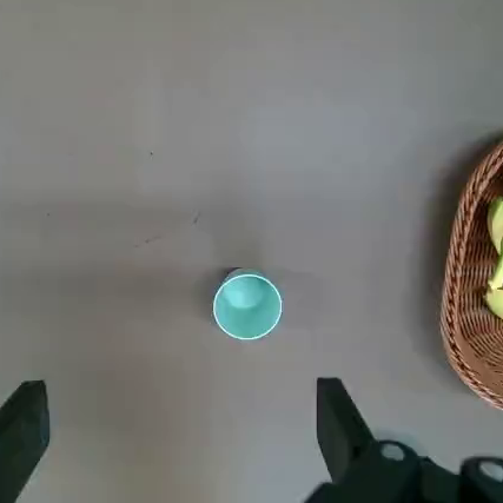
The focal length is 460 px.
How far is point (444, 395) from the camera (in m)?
0.604
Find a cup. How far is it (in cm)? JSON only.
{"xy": [249, 306], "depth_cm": 58.5}
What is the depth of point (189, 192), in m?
0.587
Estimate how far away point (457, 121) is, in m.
0.565
